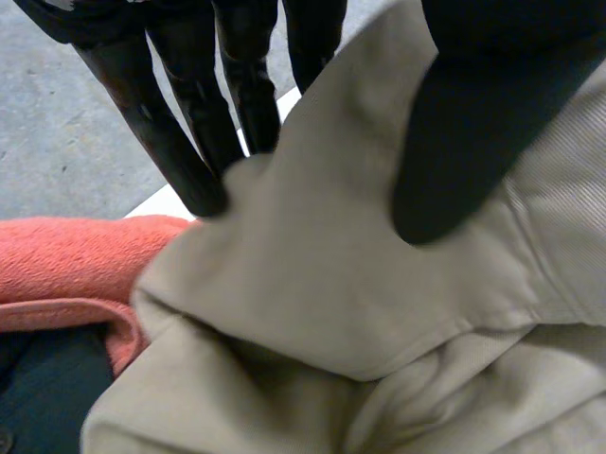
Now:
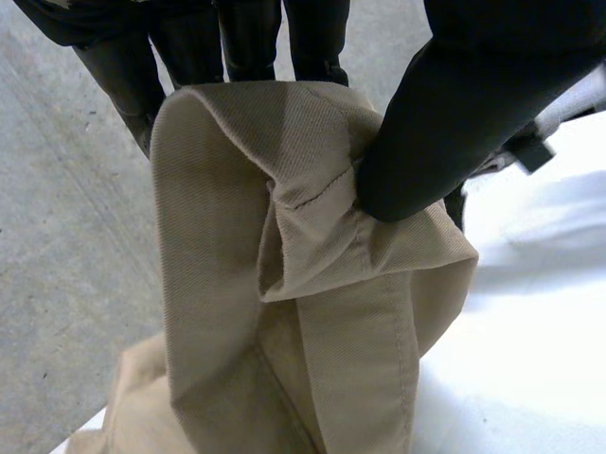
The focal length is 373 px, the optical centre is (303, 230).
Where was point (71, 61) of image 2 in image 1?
out of view
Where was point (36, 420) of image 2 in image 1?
[64, 214]
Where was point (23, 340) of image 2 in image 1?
[31, 125]
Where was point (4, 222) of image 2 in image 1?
out of view
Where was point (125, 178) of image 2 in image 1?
out of view
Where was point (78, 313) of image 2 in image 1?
[90, 100]
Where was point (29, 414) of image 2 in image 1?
[56, 208]
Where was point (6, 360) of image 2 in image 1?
[17, 146]
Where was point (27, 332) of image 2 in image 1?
[35, 115]
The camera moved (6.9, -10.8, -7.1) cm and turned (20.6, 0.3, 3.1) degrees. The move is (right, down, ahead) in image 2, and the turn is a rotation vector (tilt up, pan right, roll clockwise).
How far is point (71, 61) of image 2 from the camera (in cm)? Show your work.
Same point in image 1: out of view, so can't triangulate
Depth ≈ 61.6 cm
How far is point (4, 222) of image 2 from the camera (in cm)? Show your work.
Same point in image 1: out of view, so can't triangulate
Depth ≈ 55.2 cm
